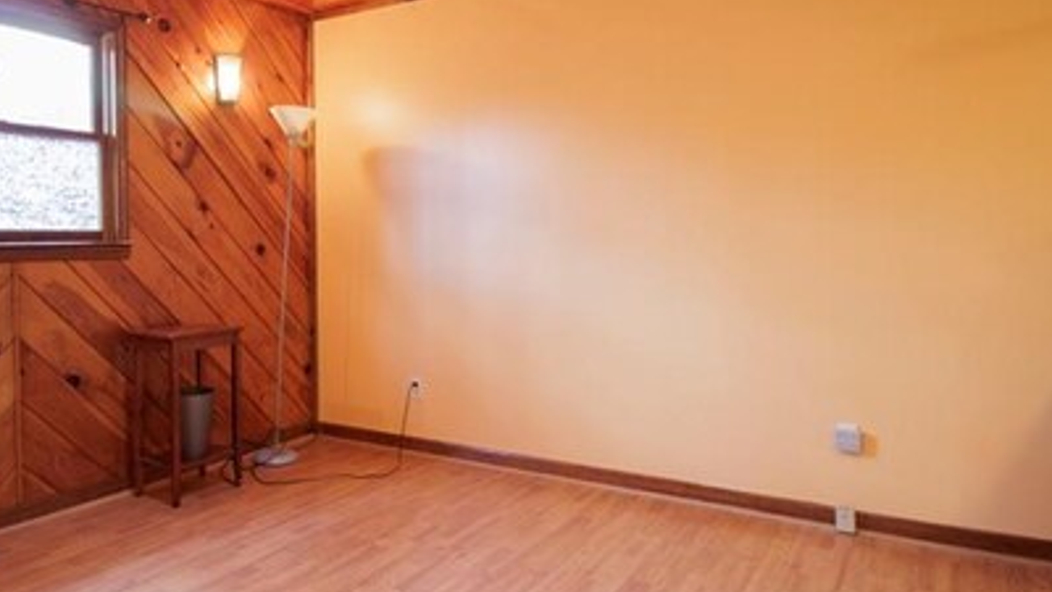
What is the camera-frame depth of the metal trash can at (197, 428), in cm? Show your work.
Edge pixels: (197, 384), (197, 461)
True span across the view ≈ 35.9 cm
Span in the image = 461 − 384 = 77 px
Focal length ≈ 780 px
Depth = focal length × true span ÷ span in the image = 780 × 35.9 ÷ 77 = 363.7 cm
